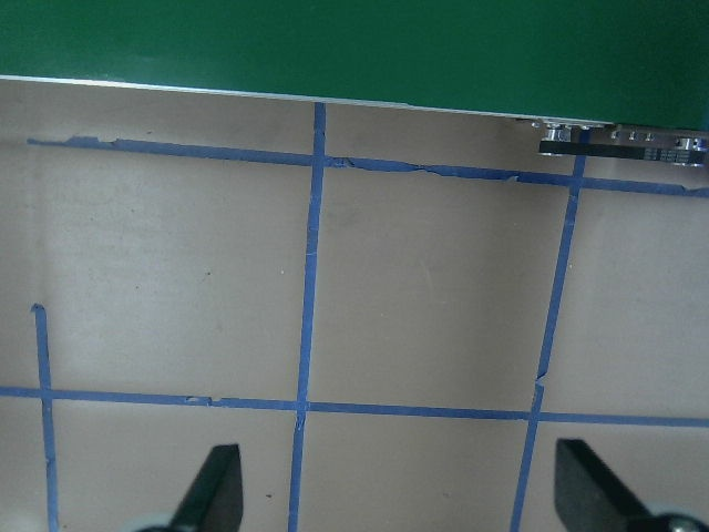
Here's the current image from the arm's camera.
the spot at x=522, y=501 behind the spot at x=433, y=126 (depth): 10cm
camera depth of the spot at x=218, y=493: 12cm
the spot at x=447, y=43 camera depth: 37cm
the spot at x=561, y=222 camera range: 48cm
